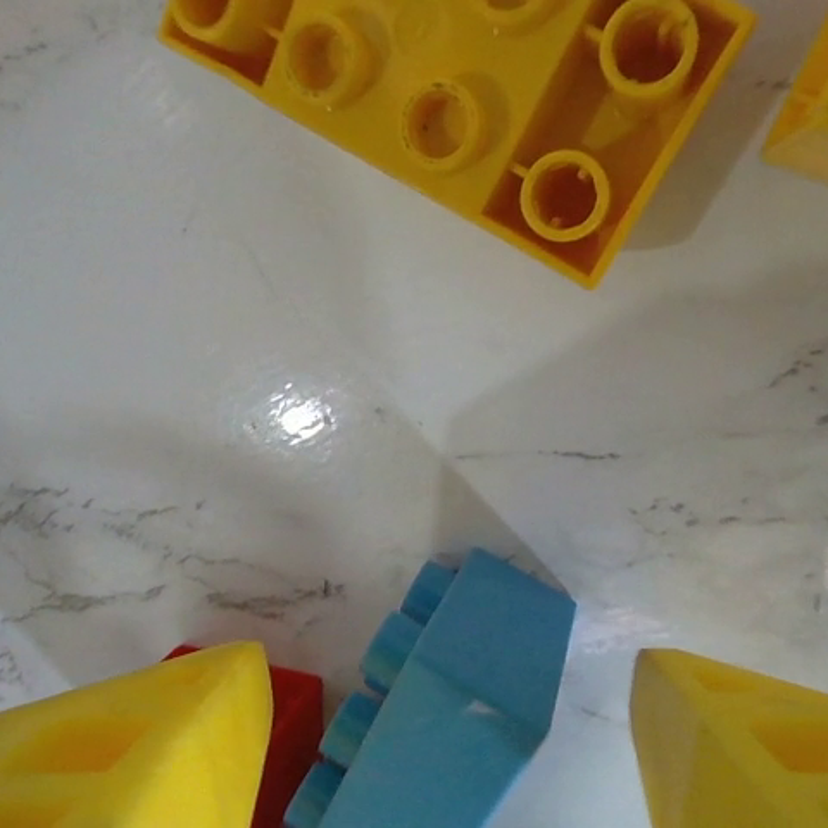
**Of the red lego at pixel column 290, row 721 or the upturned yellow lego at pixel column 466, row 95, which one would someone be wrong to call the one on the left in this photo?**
The upturned yellow lego.

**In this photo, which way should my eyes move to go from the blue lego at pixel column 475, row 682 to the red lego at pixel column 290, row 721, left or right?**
Left.

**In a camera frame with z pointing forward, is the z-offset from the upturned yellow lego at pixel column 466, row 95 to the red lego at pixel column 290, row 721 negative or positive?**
Positive.

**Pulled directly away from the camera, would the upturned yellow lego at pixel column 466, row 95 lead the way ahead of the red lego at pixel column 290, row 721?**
No.

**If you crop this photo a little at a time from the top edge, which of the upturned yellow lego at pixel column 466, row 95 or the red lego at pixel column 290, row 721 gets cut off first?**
The upturned yellow lego.

